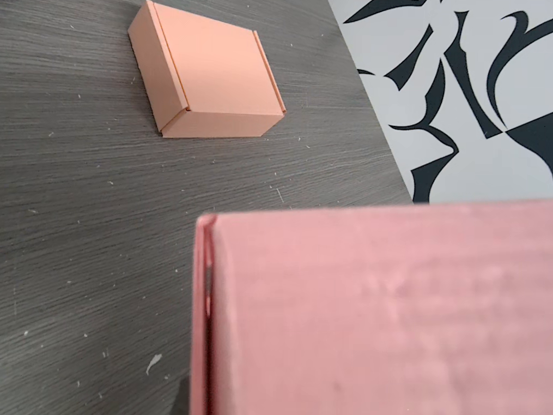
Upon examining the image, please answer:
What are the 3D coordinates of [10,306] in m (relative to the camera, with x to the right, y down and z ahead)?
(-0.155, 0.055, 0.192)

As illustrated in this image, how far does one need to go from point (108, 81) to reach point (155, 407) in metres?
0.24

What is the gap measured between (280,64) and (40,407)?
1.531ft

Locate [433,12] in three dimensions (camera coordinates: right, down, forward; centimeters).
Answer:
(27.7, -33.5, 71.9)

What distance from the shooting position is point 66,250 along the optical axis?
0.737 feet

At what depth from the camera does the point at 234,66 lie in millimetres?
362

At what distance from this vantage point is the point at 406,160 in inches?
30.89

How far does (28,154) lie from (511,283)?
0.26 metres

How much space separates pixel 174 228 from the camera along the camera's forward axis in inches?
11.78

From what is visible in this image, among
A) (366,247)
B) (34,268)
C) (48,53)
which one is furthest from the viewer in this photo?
(48,53)

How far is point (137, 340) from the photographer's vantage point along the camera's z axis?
247mm

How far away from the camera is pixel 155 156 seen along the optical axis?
0.999 feet

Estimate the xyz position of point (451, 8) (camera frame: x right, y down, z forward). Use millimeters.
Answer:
(302, -332, 705)

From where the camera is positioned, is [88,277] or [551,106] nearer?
[88,277]

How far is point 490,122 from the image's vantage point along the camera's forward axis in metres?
0.70

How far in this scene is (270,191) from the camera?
16.31 inches

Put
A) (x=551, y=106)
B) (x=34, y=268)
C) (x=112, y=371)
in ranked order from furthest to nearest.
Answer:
(x=551, y=106) > (x=112, y=371) > (x=34, y=268)

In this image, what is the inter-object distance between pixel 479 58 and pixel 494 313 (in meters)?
0.75

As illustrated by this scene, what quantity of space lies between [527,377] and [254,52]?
393 mm

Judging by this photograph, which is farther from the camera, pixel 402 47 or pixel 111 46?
pixel 402 47

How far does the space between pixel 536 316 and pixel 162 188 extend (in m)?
0.28

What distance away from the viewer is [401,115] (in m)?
0.78

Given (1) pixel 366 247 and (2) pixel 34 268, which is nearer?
(1) pixel 366 247
